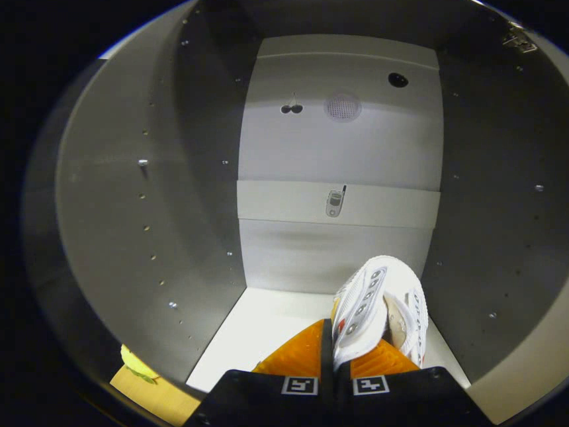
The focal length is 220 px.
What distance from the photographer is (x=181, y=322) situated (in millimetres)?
205

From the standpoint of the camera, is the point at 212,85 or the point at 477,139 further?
the point at 212,85

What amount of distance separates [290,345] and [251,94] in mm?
409

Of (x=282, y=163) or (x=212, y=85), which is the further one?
(x=282, y=163)

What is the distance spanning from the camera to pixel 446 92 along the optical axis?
0.23 m

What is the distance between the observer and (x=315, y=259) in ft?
1.19

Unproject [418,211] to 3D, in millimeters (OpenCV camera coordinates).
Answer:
(215, -7, 304)

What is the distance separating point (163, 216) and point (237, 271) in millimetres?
208

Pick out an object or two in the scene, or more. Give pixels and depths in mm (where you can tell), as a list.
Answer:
- white shoe (382, 305)
- back panel (339, 206): 335 mm
- pale floor (259, 331): 276 mm
- open shoe cabinet (339, 145): 318 mm

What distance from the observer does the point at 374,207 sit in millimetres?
322

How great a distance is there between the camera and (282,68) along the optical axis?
0.31 m

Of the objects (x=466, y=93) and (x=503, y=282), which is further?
(x=466, y=93)

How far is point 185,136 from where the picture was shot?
0.734ft

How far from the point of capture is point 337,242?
1.140 feet

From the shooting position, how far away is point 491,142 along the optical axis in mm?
149

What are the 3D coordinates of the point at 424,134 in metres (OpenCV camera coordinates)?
(0.217, -0.157, 0.278)

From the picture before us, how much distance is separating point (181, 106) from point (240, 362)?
35.2cm

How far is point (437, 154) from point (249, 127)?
31.8 centimetres
